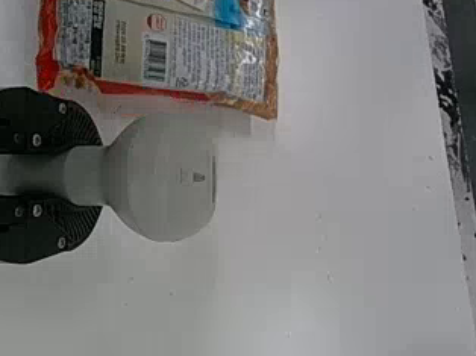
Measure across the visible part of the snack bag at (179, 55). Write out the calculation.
Real size ≈ 20.4 cm
Edge pixels: (38, 55), (276, 55)
Size in the image = 276 − 38 = 238 px
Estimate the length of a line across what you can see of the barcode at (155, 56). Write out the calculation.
Real size ≈ 3.1 cm
Edge pixels: (154, 80), (156, 41)
Size in the image = √((156 − 154)² + (80 − 41)²) = 39 px
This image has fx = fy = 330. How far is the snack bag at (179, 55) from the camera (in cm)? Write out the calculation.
Depth = focal length × real size / size in the image = 330 × 20.4 / 238 = 28.3 cm
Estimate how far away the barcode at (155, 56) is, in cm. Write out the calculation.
Depth = focal length × real size / size in the image = 330 × 3.1 / 39 = 26.2 cm
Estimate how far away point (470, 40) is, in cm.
190.4
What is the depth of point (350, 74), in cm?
40.1
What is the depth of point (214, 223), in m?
0.30
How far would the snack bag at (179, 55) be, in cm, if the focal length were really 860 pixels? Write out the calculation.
Depth = focal length × real size / size in the image = 860 × 20.4 / 238 = 73.7 cm
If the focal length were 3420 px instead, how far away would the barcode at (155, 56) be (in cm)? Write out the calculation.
Depth = focal length × real size / size in the image = 3420 × 3.1 / 39 = 271.8 cm
